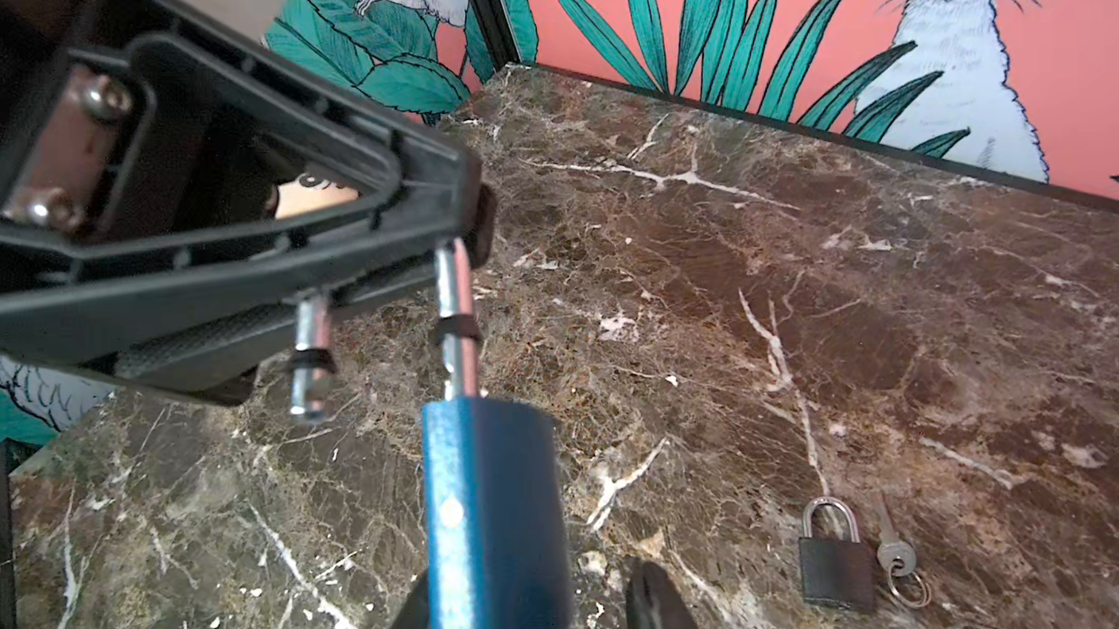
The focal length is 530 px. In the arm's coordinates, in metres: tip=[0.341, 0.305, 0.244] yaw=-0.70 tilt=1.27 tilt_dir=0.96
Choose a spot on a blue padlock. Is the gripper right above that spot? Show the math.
Blue padlock: pixel (490, 536)
Spot straight below the gripper: (530, 592)
Offset right in the picture ≈ 0.001 m
Offset up in the picture ≈ -0.002 m
Picture right, in the arm's axes = (cos(yaw), sin(yaw)) = (cos(-0.70), sin(-0.70)) = (0.765, -0.644)
Picture up, in the arm's axes = (-sin(yaw), cos(yaw)) = (0.644, 0.765)
Move = offset right × picture right + offset up × picture up = 0.001 × (0.765, -0.644) + (-0.002) × (0.644, 0.765) = (-0.001, -0.002) m
Goal = tip + move = (0.341, 0.305) + (-0.001, -0.002) = (0.340, 0.303) m
Distance to move = √((-0.001)² + (-0.002)²) = 0.002 m
Lined up (within 0.02 m)? 0.002 < 0.02, so yes
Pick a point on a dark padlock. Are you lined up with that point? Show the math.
Dark padlock: pixel (836, 568)
Spot straight below the gripper: (530, 592)
Offset right in the picture ≈ 0.095 m
Offset up in the picture ≈ 0.064 m
Picture right, in the arm's axes = (cos(yaw), sin(yaw)) = (cos(-0.70), sin(-0.70)) = (0.765, -0.644)
Picture up, in the arm's axes = (-sin(yaw), cos(yaw)) = (0.644, 0.765)
Move = offset right × picture right + offset up × picture up = 0.095 × (0.765, -0.644) + 0.064 × (0.644, 0.765) = (0.114, -0.012) m
Goal = tip + move = (0.341, 0.305) + (0.114, -0.012) = (0.455, 0.293) m
Distance to move = √(0.114² + (-0.012)²) = 0.115 m
Lined up (within 0.02 m)? 0.115 ≥ 0.02, so no
